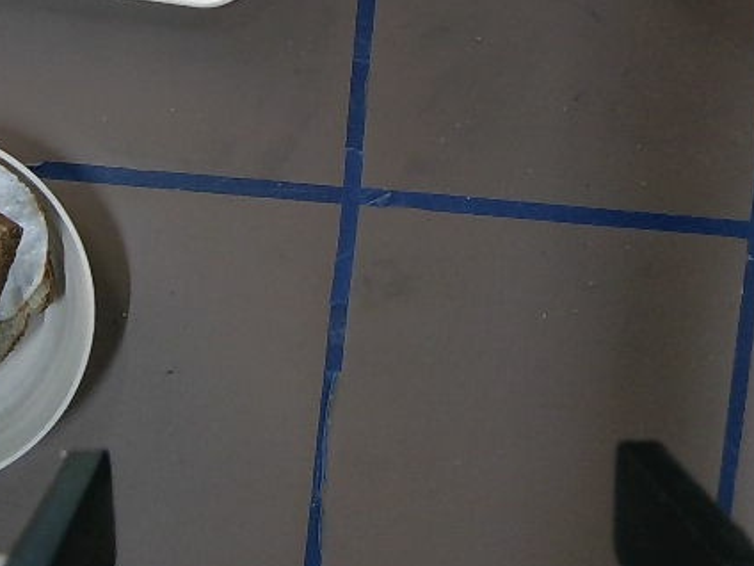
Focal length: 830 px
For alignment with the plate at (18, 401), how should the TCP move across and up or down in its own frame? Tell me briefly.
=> Move 16.8 cm to the left and 10.7 cm down.
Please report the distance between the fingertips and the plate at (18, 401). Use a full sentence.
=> The distance from the fingertips to the plate at (18, 401) is 35.3 cm.
